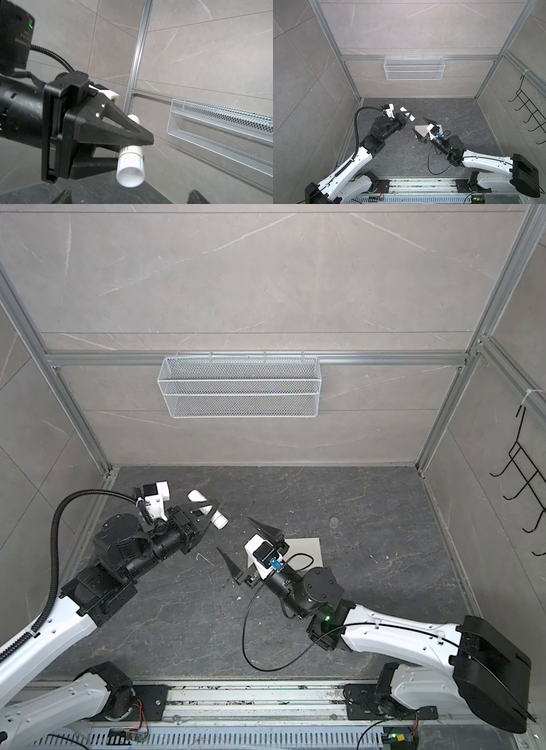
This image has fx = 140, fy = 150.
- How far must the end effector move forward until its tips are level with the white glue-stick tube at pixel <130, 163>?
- 1.2 inches.
